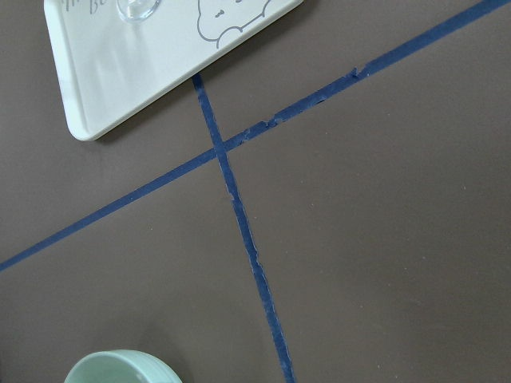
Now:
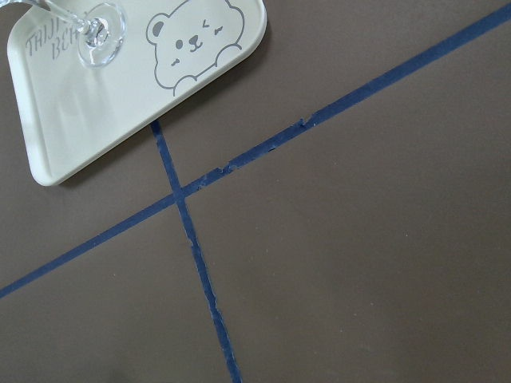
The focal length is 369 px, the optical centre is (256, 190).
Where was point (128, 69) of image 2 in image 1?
[169, 22]
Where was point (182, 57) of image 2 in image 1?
[227, 7]
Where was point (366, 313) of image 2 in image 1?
[417, 268]
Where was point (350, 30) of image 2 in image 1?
out of view
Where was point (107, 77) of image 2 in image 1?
[147, 31]
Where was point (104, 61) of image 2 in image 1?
[143, 16]
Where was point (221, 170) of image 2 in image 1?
[266, 123]
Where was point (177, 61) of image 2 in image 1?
[222, 12]
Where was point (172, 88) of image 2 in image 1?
[216, 41]
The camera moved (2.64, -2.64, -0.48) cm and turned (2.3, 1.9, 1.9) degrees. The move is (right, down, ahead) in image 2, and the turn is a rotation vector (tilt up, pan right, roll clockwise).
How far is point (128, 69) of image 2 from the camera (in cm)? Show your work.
Same point in image 1: (169, 22)
Lens distortion: small
Without the rotation = (169, 22) rotated by (-2.3, -1.9, -1.9) degrees = (152, 41)
Parallax in y = 41 - 69 = -28 px
Pixels from centre = 41 - 190 = -149 px
Depth = (focal length * move down - pixels from centre * move ahead) / parallax = (369 * (-2.64) - (-149) * (-0.48)) / (-28) = (-974.16 - 71.52) / (-28) = -1045.68 / (-28) = 37.3 cm
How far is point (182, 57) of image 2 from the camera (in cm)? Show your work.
Same point in image 1: (227, 7)
Lens distortion: small
Without the rotation = (227, 7) rotated by (-2.3, -1.9, -1.9) degrees = (210, 26)
Parallax in y = 26 - 57 = -31 px
Pixels from centre = 26 - 190 = -164 px
Depth = (focal length * move down - pixels from centre * move ahead) / parallax = (369 * (-2.64) - (-164) * (-0.48)) / (-31) = (-974.16 - 78.72) / (-31) = -1052.88 / (-31) = 34.0 cm
